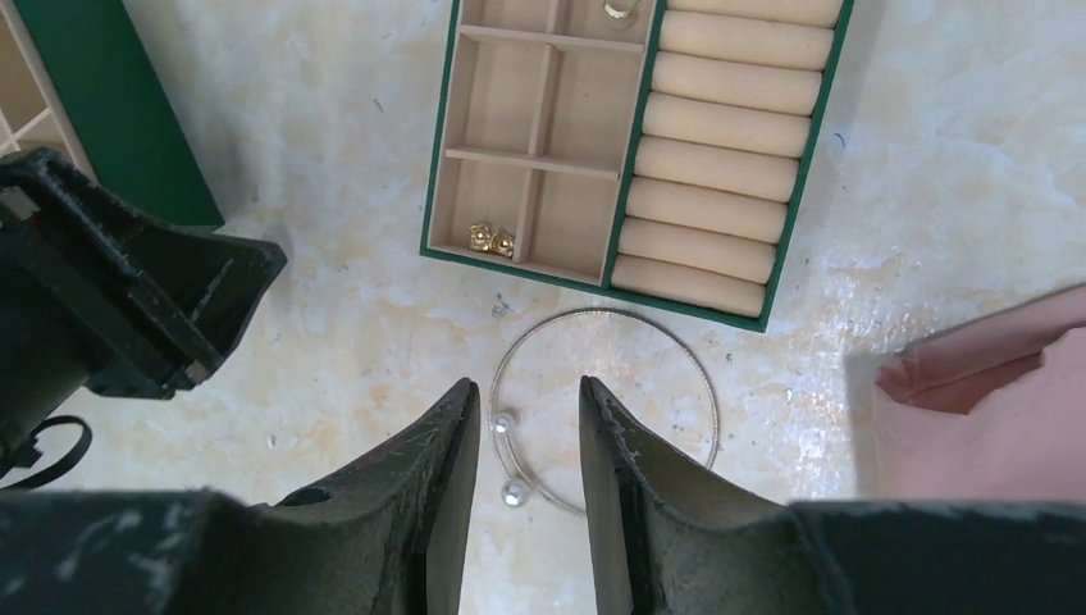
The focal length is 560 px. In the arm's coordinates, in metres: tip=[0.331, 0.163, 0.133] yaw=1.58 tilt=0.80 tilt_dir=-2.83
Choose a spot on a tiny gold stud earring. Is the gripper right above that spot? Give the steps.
Tiny gold stud earring: pixel (480, 229)
Spot straight below the gripper: (605, 326)
Error right in the image ~ -0.059 m
Error up in the image ~ 0.046 m
Image right, in the arm's axes = (cos(yaw), sin(yaw)) = (cos(1.58), sin(1.58)) = (-0.009, 1.000)
Image up, in the arm's axes = (-sin(yaw), cos(yaw)) = (-1.000, -0.009)
Move = error right * image right + error up * image up = -0.059 * (-0.009, 1.000) + 0.046 * (-1.000, -0.009) = (-0.045, -0.059) m
Target = tip + move = (0.331, 0.163) + (-0.045, -0.059) = (0.286, 0.104) m
Length of the move = sqrt((-0.045)**2 + (-0.059)**2) = 0.074 m
Lined up (within 0.02 m)? 0.074 >= 0.02, so no
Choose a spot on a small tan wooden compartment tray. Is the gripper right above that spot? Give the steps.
Small tan wooden compartment tray: pixel (628, 127)
Spot straight below the gripper: (605, 326)
Error right in the image ~ 0.010 m
Error up in the image ~ 0.090 m
Image right, in the arm's axes = (cos(yaw), sin(yaw)) = (cos(1.58), sin(1.58)) = (-0.009, 1.000)
Image up, in the arm's axes = (-sin(yaw), cos(yaw)) = (-1.000, -0.009)
Move = error right * image right + error up * image up = 0.010 * (-0.009, 1.000) + 0.090 * (-1.000, -0.009) = (-0.090, 0.009) m
Target = tip + move = (0.331, 0.163) + (-0.090, 0.009) = (0.241, 0.172) m
Length of the move = sqrt((-0.090)**2 + 0.009**2) = 0.090 m
Lined up (within 0.02 m)? 0.090 >= 0.02, so no
